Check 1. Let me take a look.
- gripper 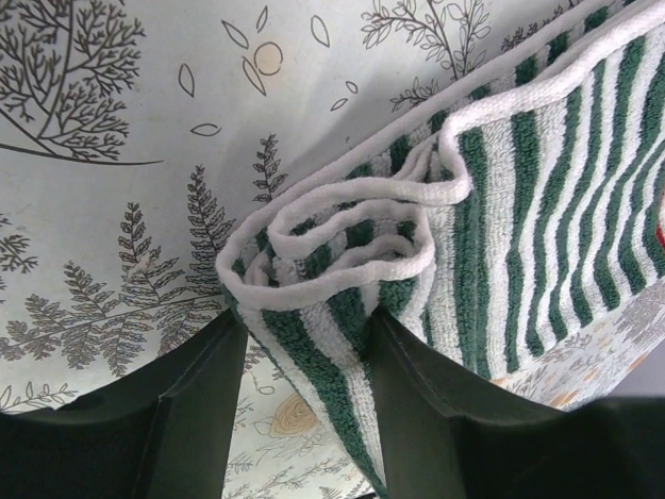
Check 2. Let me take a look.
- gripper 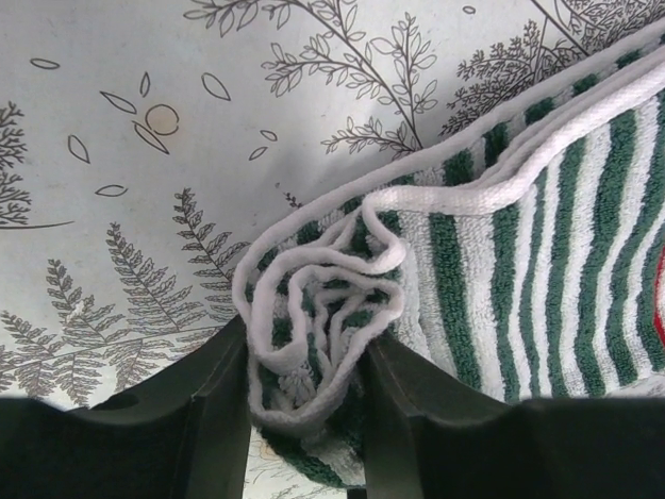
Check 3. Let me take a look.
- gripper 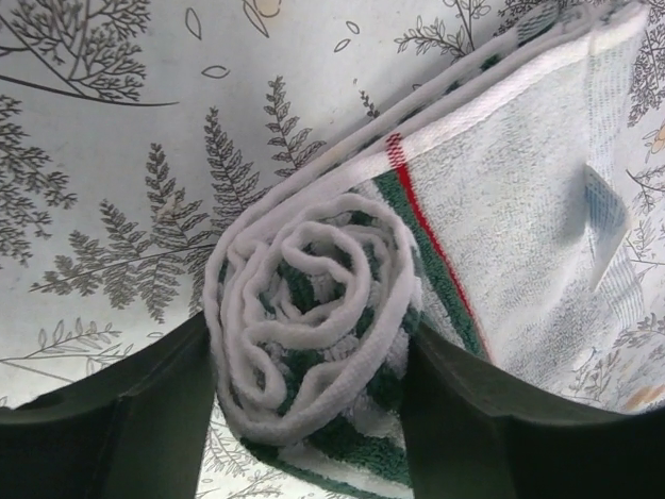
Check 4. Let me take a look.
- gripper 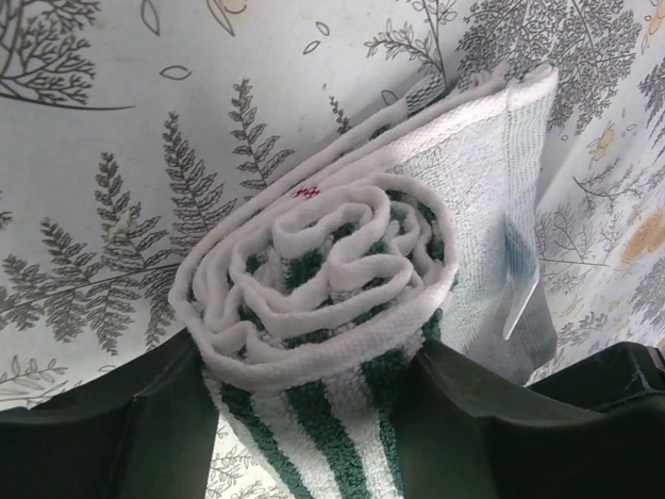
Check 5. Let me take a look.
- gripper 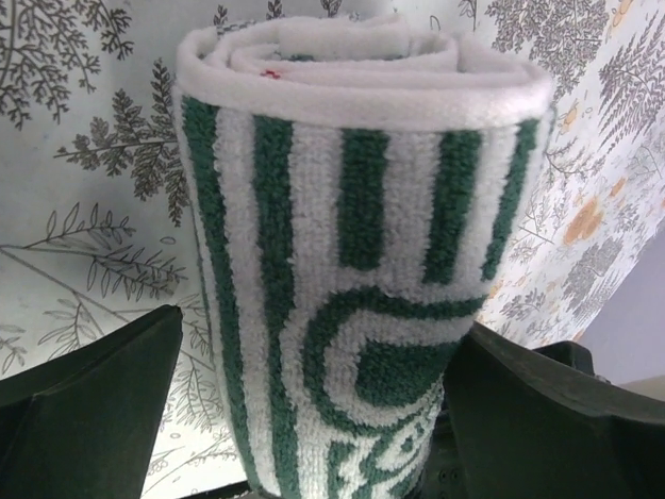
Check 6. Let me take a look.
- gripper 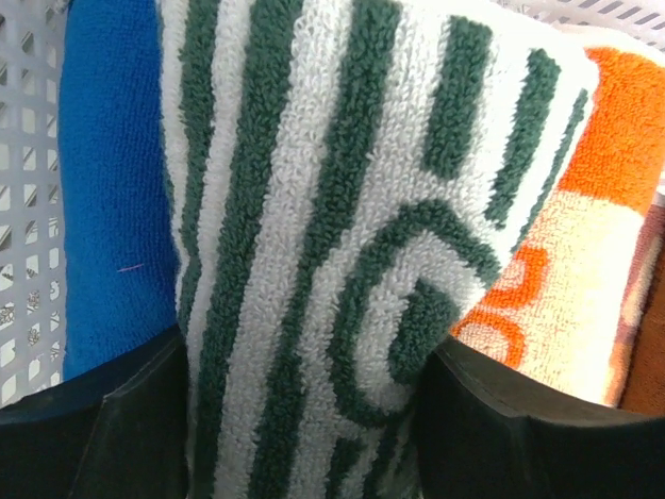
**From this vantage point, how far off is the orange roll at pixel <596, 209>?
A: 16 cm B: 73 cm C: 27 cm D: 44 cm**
A

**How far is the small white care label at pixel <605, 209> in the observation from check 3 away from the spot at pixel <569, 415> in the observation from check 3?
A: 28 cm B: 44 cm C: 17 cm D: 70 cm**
C

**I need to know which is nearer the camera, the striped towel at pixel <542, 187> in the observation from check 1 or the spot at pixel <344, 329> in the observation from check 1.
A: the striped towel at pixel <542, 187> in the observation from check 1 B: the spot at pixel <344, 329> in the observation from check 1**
B

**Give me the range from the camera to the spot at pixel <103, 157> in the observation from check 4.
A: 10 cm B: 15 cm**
A

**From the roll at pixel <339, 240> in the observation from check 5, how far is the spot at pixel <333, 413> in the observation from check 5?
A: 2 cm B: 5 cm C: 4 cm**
B

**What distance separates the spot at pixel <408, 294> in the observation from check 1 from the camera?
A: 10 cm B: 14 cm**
B

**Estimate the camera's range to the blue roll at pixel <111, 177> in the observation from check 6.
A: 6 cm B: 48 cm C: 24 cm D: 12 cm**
D

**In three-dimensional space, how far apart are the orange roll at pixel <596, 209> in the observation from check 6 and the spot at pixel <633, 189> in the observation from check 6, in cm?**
2 cm

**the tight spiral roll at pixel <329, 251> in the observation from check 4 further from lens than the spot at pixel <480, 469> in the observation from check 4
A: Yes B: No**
A

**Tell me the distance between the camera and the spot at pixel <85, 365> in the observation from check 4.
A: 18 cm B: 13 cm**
B

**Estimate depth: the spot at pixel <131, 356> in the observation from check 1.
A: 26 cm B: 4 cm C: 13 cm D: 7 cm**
C

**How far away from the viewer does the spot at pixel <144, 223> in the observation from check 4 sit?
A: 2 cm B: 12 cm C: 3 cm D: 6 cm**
B

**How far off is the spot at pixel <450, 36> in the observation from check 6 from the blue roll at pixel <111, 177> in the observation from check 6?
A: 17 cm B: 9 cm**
B

